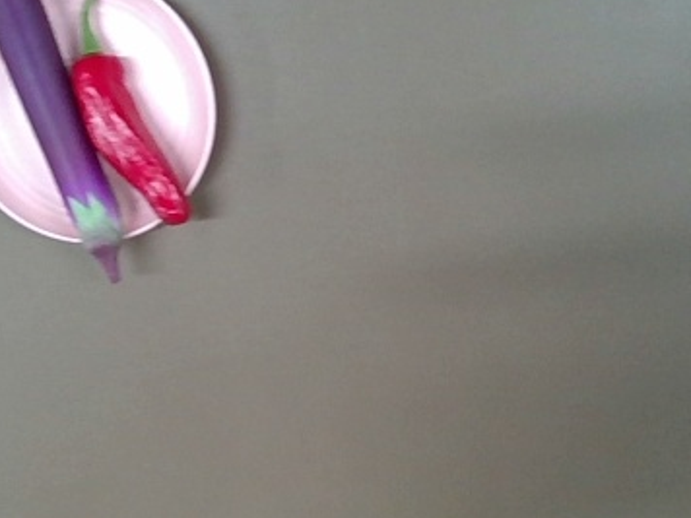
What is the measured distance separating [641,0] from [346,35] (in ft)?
0.68

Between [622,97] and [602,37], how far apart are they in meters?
0.05

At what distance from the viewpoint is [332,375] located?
619mm

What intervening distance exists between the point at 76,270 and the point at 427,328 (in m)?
0.29

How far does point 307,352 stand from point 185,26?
26.7cm

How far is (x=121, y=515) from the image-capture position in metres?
0.65

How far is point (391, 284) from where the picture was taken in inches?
23.70

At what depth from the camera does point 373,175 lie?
581 millimetres

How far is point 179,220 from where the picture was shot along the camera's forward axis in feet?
1.78

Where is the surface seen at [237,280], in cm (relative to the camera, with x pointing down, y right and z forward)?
(1.8, -8.7, 59.8)

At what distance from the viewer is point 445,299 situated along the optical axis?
0.61 metres

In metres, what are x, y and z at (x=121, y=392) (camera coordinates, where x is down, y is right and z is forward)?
(0.114, -0.190, 0.619)

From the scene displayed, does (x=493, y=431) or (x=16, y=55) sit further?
(x=493, y=431)

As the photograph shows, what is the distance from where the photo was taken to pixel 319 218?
0.59 metres

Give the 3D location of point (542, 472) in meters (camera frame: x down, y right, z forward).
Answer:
(0.182, 0.166, 0.645)

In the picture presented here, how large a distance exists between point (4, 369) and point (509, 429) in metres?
0.43

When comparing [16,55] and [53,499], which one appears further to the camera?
[53,499]

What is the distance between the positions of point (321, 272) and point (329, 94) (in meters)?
0.14

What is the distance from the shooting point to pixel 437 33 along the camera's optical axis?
558 millimetres

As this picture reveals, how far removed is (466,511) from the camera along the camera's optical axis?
65.3 cm

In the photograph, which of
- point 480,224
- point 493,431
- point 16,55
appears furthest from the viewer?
point 493,431

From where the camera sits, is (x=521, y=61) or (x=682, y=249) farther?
(x=682, y=249)

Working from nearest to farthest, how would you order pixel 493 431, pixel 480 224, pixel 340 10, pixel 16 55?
pixel 16 55
pixel 340 10
pixel 480 224
pixel 493 431
